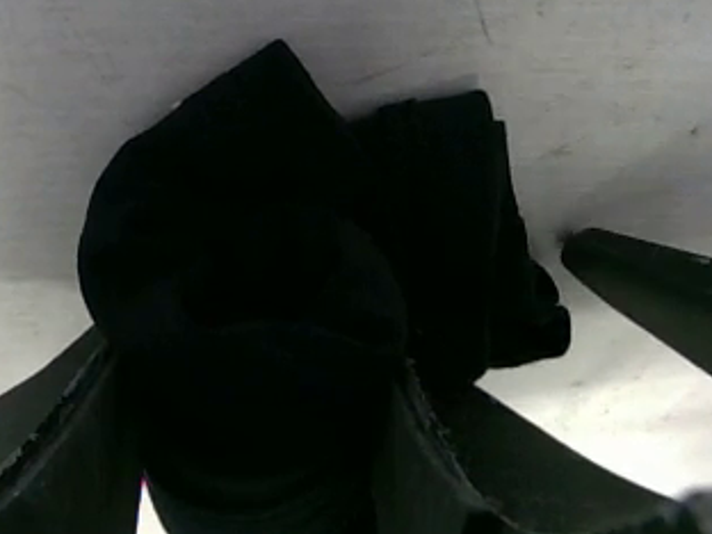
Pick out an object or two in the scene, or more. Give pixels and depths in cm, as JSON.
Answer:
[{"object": "roll", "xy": [279, 204], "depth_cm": 12.3}]

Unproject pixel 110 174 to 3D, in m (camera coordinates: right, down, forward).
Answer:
(-0.034, -0.013, 0.121)

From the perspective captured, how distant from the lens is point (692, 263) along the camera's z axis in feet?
0.506

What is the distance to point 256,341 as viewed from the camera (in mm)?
115

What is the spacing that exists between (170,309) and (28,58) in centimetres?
3.6

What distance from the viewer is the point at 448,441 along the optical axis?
9.0cm

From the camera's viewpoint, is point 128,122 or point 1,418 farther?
point 128,122

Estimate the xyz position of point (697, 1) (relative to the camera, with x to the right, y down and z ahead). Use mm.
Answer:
(48, -38, 128)

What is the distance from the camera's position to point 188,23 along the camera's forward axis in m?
0.110

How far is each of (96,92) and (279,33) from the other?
0.025 metres

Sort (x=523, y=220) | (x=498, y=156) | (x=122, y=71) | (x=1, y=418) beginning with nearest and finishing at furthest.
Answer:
(x=1, y=418) → (x=122, y=71) → (x=498, y=156) → (x=523, y=220)

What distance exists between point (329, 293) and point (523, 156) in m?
0.047

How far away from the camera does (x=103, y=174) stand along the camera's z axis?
0.122 meters

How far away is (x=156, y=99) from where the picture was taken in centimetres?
11.9

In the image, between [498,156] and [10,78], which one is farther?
[498,156]

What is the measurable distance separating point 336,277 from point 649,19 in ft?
0.191

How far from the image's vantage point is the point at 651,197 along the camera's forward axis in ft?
0.549

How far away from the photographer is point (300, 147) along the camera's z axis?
0.122 metres
